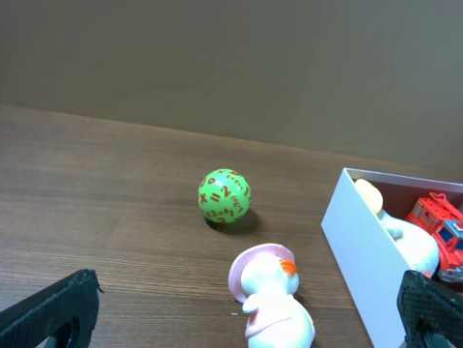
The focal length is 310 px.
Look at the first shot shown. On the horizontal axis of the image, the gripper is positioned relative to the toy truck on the left.
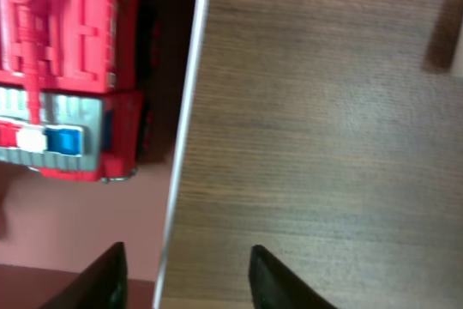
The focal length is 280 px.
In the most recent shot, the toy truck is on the left.
